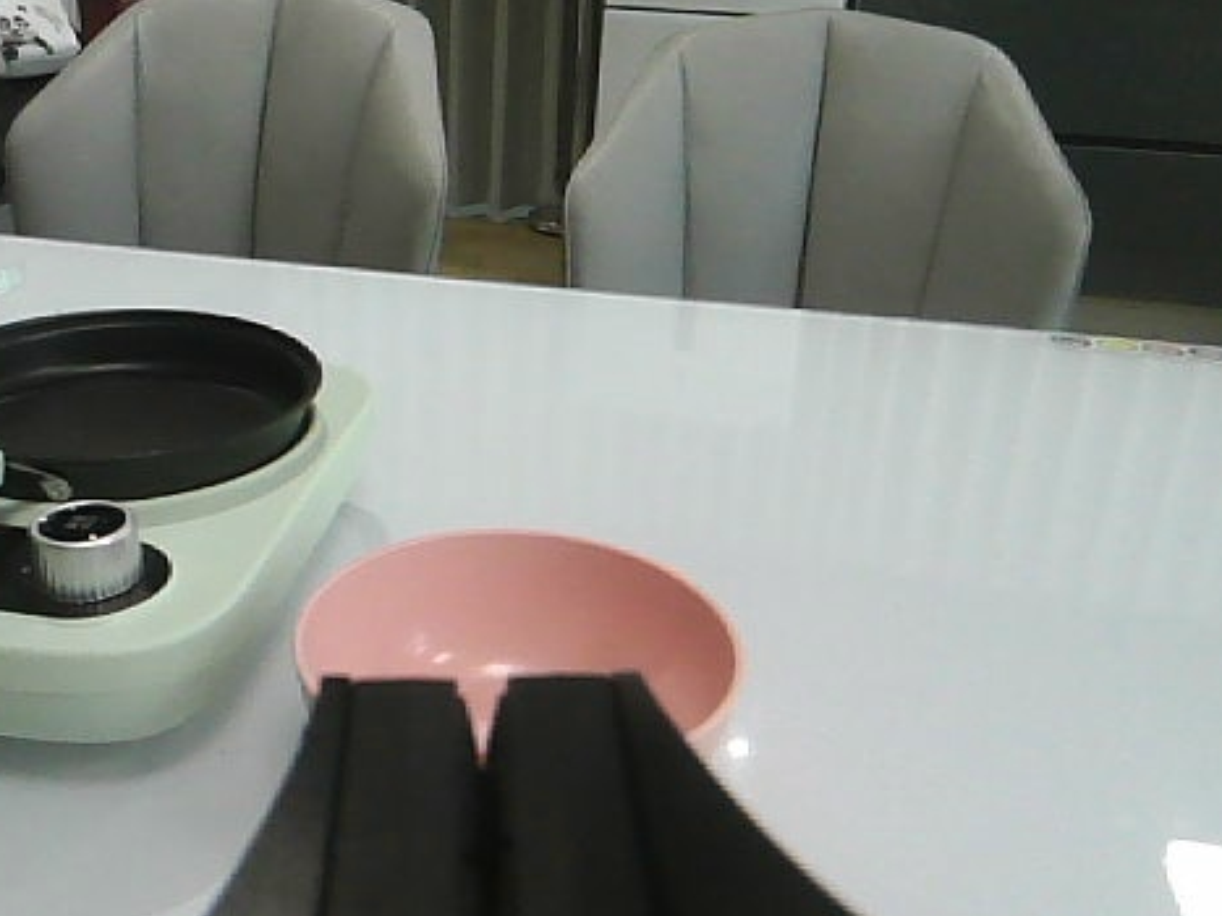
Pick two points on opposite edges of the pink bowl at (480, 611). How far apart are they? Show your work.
Real size ≈ 13.1 cm
Edge pixels: (296, 638), (739, 643)
Apparent size = √((739 - 296)² + (643 - 638)²) = 443 px
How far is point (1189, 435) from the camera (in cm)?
68.7
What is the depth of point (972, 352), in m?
0.81
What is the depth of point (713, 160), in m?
1.29
